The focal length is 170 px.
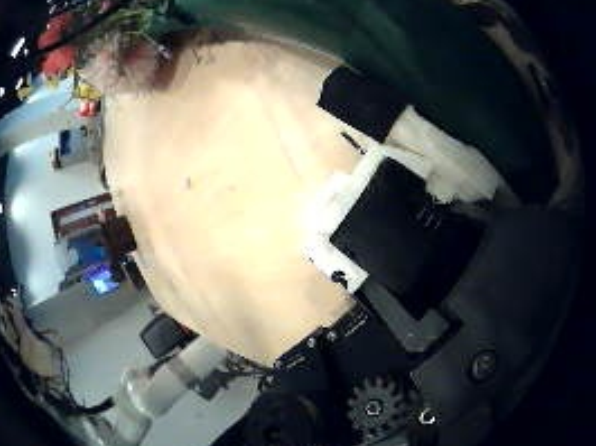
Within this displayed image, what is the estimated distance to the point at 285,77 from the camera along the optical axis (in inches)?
2.47

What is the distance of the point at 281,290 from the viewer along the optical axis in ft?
0.385

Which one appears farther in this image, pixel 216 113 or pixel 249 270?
pixel 249 270

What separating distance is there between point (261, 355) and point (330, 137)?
25.3 centimetres

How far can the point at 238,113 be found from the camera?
80 mm

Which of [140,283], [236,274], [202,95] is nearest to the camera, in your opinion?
[202,95]

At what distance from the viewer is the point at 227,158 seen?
95 mm

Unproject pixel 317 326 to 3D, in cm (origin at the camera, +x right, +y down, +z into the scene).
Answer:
(1.6, 7.7, 11.6)

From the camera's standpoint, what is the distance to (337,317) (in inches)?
4.09

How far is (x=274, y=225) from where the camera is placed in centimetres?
9.8

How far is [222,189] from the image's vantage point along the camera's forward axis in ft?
0.351

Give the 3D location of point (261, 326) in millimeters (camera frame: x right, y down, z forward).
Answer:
(-34, 105, 153)

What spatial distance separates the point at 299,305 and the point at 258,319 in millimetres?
61

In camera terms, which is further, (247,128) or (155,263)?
(155,263)

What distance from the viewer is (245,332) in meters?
0.178

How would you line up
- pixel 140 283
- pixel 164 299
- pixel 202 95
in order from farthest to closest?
pixel 140 283 → pixel 164 299 → pixel 202 95

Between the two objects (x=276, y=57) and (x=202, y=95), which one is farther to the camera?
(x=202, y=95)

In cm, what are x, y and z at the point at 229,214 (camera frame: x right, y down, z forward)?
(-4.8, -0.6, 11.3)

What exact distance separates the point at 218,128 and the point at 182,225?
0.383 feet

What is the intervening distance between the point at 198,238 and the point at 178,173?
0.066 m

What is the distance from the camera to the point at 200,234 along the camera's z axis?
5.57 inches

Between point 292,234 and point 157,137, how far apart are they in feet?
0.583

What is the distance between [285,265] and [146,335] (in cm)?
261.3
